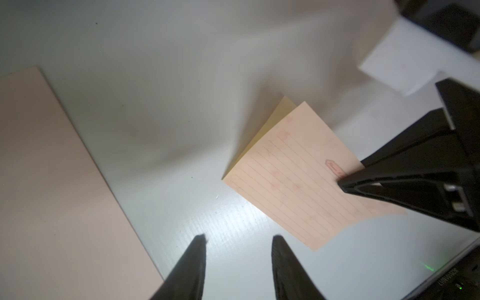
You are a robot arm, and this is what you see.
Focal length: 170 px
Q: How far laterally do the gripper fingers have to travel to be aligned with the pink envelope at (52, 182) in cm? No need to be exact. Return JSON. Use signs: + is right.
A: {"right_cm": -15}
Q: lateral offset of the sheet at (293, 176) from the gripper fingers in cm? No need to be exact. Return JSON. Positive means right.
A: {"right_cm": 5}
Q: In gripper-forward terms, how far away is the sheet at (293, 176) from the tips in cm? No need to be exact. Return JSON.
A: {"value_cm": 8}
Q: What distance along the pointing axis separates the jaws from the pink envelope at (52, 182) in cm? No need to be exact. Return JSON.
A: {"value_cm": 5}
